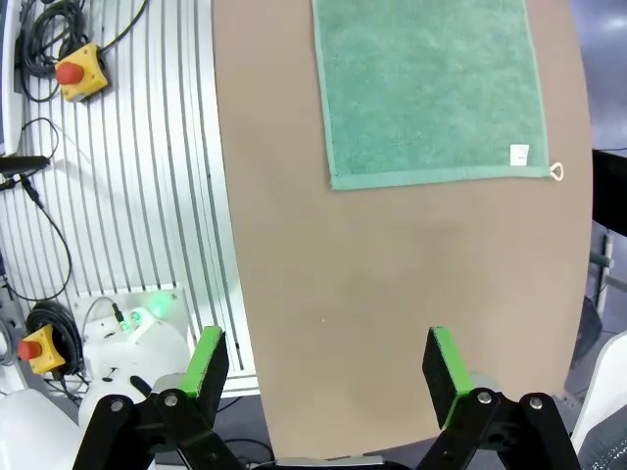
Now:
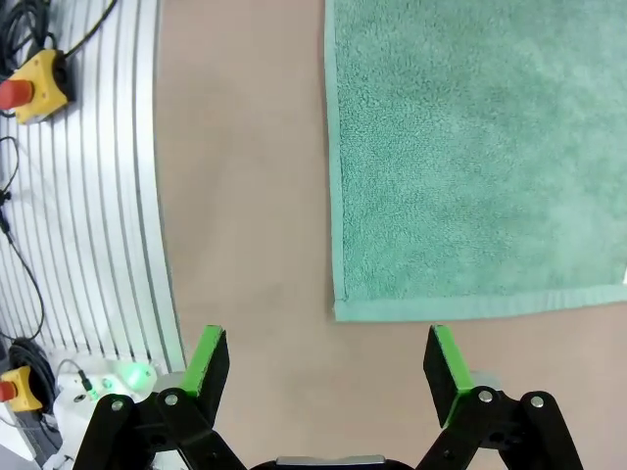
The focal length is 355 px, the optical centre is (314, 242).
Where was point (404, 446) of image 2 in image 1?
[387, 287]
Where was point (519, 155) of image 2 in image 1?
[424, 90]
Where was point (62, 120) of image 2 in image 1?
[98, 101]
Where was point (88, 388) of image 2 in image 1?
[120, 319]
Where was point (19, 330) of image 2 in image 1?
[40, 293]
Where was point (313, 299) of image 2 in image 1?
[318, 177]
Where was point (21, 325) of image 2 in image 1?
[43, 288]
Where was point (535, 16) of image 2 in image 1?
[429, 15]
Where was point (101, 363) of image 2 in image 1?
[128, 299]
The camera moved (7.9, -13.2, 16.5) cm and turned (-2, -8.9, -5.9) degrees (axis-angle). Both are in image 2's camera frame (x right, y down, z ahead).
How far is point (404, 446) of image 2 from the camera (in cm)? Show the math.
Match in image 1: (387, 287)
Lens distortion: too large to triangulate
Depth by eye: about 28.5 cm
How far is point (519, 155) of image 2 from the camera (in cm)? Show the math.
Match in image 1: (424, 90)
Lens distortion: too large to triangulate
Depth by eye: about 21.9 cm
